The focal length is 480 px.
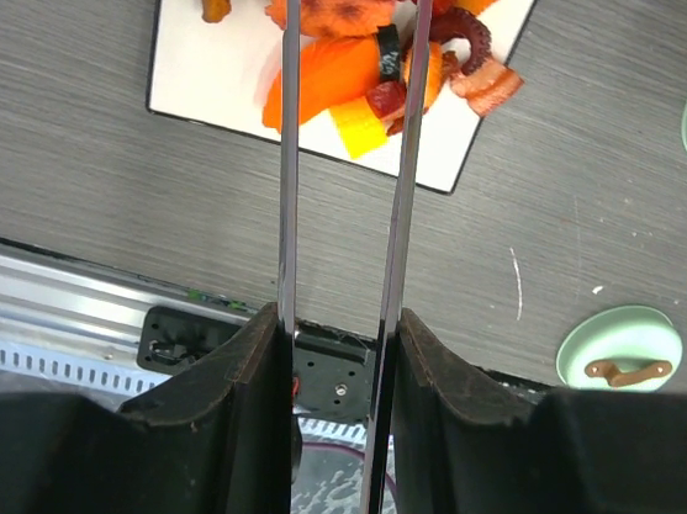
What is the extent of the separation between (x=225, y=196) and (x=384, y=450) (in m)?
0.293

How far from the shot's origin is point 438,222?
382 millimetres

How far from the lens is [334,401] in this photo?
47.2cm

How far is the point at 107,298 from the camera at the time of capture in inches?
15.94

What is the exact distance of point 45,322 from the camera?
413 millimetres

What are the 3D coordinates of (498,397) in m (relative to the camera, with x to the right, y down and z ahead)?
(0.025, 0.023, 0.078)

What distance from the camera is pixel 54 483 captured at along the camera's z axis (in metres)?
0.031

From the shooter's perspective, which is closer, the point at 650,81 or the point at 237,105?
the point at 237,105

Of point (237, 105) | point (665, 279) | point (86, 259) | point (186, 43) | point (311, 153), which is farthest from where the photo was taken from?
point (665, 279)

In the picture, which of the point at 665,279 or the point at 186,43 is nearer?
the point at 186,43

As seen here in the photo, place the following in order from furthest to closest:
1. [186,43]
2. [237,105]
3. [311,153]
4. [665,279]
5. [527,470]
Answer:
[665,279] → [311,153] → [237,105] → [186,43] → [527,470]

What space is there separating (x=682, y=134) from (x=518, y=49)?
0.145 metres

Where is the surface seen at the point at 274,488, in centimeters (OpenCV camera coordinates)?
(-1.3, 4.5, 9.4)

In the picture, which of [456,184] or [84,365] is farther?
[84,365]

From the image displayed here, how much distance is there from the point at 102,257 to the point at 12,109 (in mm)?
122

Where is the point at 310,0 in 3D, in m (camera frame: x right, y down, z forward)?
(-0.018, -0.136, 0.254)

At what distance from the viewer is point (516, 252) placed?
1.311 feet

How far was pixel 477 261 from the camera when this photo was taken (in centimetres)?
40.3

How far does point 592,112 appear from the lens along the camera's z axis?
0.340 m

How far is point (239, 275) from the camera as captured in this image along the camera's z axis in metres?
0.400

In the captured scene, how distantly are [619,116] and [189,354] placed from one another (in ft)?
1.293

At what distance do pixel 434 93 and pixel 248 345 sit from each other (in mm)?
220

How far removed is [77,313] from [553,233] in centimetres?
40.5
